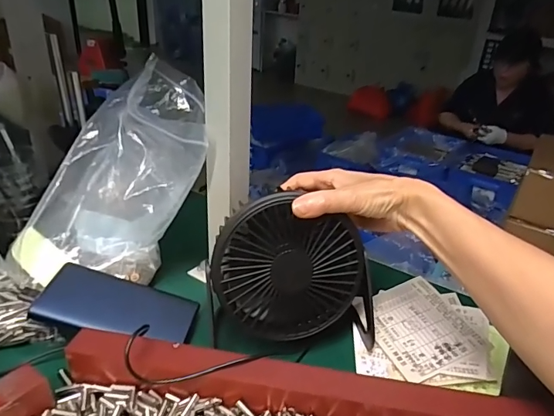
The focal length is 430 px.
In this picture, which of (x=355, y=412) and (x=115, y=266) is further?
(x=115, y=266)

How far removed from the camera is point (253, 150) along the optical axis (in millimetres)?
2448

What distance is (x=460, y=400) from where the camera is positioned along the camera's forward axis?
296mm

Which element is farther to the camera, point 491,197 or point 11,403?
point 491,197

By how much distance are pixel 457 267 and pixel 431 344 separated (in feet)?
0.320

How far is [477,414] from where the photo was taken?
0.290m

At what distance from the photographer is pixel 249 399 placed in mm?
339

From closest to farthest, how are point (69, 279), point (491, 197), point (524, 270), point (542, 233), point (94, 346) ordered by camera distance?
point (524, 270)
point (94, 346)
point (69, 279)
point (542, 233)
point (491, 197)

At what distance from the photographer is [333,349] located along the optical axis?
394 millimetres

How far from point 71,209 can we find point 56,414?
0.634ft

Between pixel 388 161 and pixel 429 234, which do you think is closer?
pixel 429 234

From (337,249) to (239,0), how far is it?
0.214 metres

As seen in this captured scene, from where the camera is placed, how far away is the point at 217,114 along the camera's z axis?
0.384 m

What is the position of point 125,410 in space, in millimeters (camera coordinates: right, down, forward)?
(-112, 151, 331)

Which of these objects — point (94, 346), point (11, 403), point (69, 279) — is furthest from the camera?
point (69, 279)

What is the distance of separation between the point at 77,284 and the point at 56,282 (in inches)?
0.68

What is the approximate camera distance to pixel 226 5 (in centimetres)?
33.9

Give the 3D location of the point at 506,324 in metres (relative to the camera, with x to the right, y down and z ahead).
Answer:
(0.160, 0.081, 0.291)

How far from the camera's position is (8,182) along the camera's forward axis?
1.632 feet

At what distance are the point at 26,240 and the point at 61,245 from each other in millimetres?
29

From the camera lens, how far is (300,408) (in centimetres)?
32.3

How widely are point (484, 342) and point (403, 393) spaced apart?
0.124 metres

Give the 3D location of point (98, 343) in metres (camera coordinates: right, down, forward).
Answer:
(-0.144, 0.110, 0.364)
